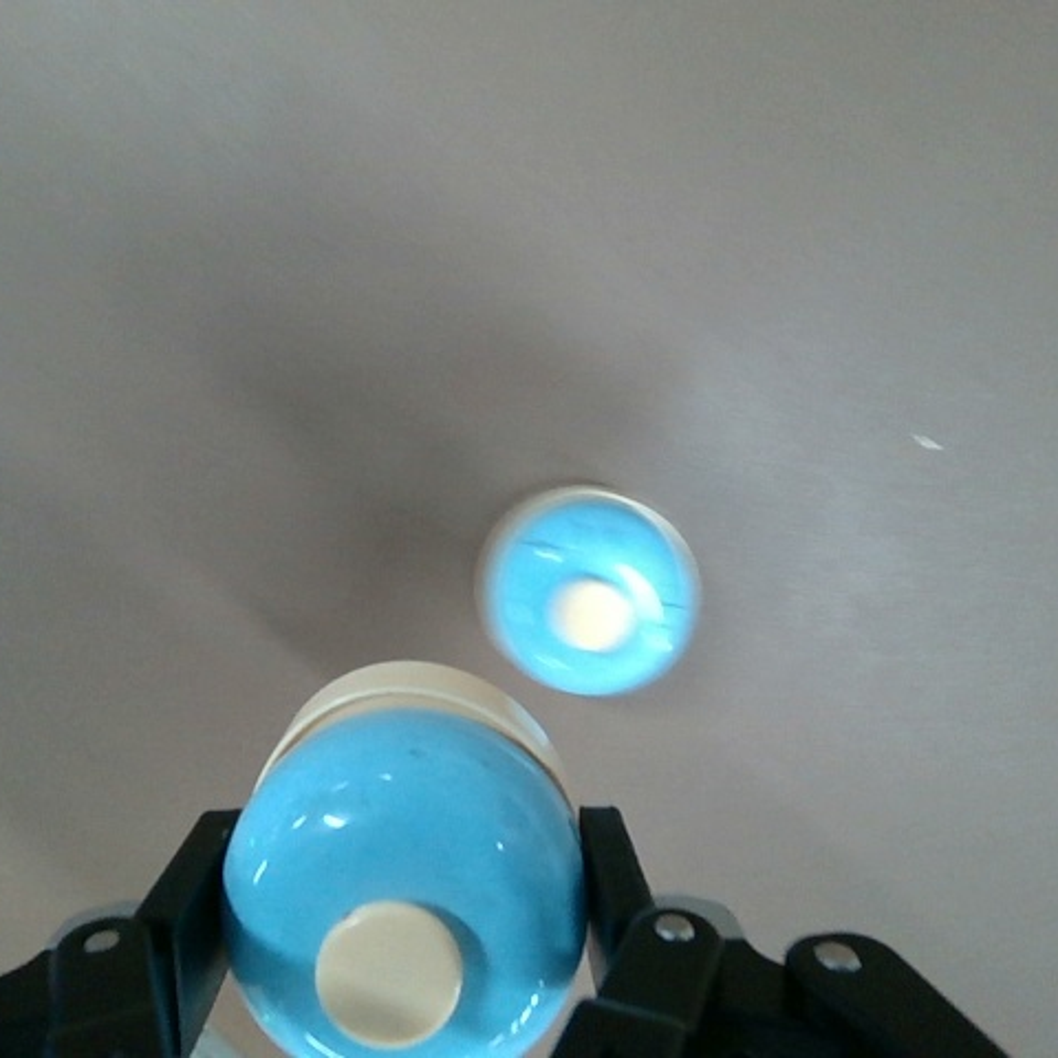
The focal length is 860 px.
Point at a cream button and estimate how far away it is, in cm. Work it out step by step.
Pixel: (389, 968)
Edge pixels: (316, 975), (461, 975)
Span in the image = 461 - 316 = 145 px
Physical span: about 1.9 cm
Distance from the camera = focal length * physical span / span in the image = 860 * 1.9 / 145 = 11.3 cm
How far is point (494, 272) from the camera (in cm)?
26.6
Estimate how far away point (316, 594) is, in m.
0.289
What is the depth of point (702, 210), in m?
0.255
